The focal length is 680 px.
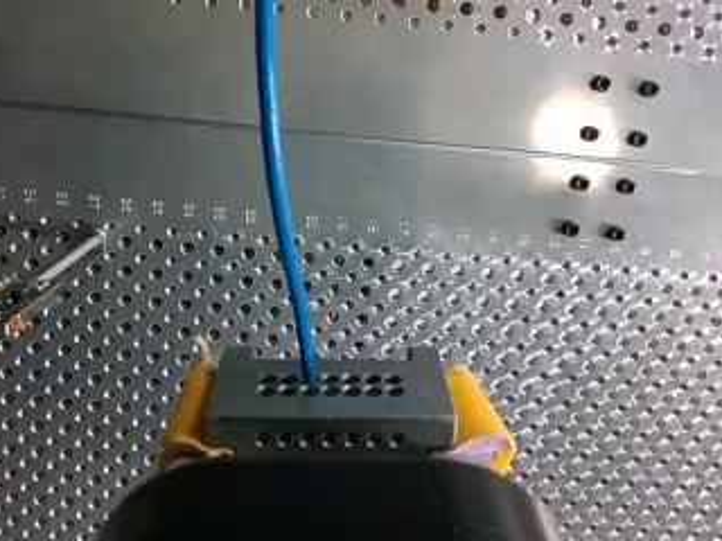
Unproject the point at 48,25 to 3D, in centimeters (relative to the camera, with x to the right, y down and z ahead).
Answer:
(-18.5, -14.5, 39.8)

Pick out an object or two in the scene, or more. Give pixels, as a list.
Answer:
- grey connector [330,397]

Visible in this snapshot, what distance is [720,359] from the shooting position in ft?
1.597

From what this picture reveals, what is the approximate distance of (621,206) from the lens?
451 millimetres

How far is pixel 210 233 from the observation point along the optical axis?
0.438 meters

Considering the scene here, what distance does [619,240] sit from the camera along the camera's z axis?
1.483ft

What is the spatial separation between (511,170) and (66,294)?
0.302 meters

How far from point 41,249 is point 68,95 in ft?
0.330

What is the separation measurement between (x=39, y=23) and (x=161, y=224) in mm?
136

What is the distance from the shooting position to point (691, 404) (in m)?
0.496

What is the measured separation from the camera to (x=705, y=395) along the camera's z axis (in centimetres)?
49.4

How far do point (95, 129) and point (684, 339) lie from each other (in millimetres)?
413

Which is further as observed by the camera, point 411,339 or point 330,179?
point 411,339

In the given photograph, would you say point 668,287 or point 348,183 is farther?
point 668,287

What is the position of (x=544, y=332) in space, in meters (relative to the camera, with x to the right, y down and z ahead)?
(0.125, 0.043, 0.473)

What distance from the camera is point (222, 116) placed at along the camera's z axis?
418mm

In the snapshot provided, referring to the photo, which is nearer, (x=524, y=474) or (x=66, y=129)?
(x=66, y=129)

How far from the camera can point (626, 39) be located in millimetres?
422
